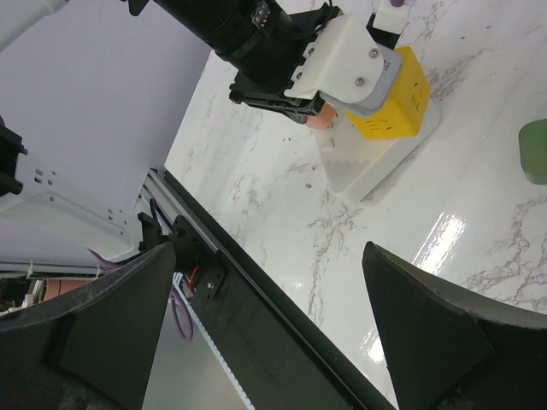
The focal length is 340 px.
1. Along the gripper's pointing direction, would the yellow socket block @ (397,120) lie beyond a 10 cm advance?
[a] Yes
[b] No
a
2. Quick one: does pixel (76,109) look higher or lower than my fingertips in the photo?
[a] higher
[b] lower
a
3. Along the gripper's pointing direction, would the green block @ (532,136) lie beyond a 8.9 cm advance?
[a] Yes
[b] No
a
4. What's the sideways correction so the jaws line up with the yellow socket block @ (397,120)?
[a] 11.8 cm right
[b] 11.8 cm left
a
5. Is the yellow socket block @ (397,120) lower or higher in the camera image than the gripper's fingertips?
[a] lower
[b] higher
b
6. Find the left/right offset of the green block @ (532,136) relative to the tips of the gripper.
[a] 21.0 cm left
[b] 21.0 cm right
b
